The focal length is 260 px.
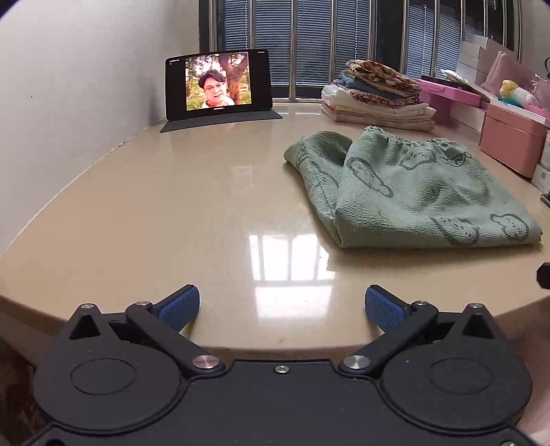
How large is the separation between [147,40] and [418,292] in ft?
2.46

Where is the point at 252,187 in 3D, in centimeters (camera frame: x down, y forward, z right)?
(-4.1, 27.3, -3.2)

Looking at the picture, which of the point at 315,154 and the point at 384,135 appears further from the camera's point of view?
the point at 384,135

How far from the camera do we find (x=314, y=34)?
66.4 cm

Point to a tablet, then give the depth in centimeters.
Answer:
(218, 84), 58.7 centimeters

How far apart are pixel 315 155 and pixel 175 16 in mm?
764

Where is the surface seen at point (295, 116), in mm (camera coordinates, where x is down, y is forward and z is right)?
(-256, 569, 30)

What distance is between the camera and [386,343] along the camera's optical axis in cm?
6.7

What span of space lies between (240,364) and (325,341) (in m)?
0.08

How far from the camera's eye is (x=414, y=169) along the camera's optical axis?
0.26 metres

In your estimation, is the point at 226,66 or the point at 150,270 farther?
the point at 226,66

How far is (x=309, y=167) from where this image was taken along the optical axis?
255 mm

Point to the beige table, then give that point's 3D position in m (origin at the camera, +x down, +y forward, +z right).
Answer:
[171,212], at (-0.013, 0.234, -0.107)

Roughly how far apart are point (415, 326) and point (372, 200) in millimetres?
137

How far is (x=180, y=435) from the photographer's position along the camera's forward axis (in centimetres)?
3.6

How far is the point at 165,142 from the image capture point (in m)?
0.43

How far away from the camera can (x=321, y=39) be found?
0.67m

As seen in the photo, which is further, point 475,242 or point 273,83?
point 273,83

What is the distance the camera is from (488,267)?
0.17 metres
